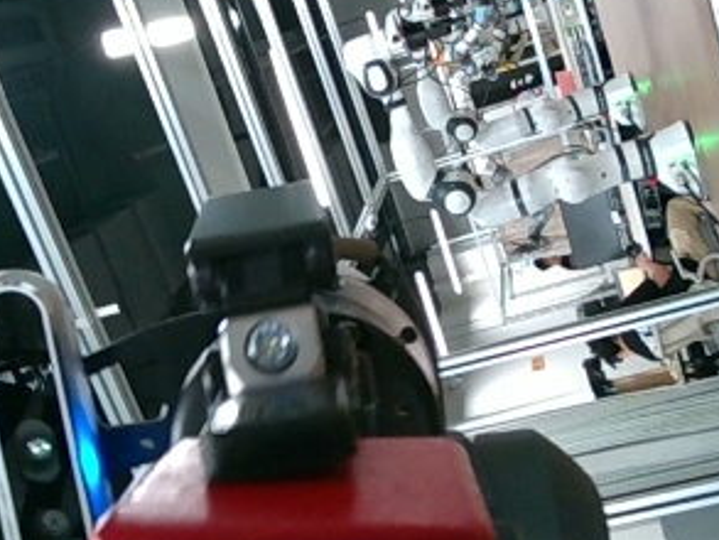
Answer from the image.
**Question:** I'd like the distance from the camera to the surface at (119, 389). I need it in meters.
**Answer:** ~0.254 meters

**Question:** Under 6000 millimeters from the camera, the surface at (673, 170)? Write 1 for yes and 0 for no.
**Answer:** 1

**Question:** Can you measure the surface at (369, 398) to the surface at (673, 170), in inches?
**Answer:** ~106.3 inches

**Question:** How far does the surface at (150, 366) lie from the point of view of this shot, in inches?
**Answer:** ~9.5 inches

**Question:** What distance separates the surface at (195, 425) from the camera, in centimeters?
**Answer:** ~19.3 centimeters

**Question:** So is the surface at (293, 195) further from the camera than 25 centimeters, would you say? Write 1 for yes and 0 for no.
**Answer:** 0

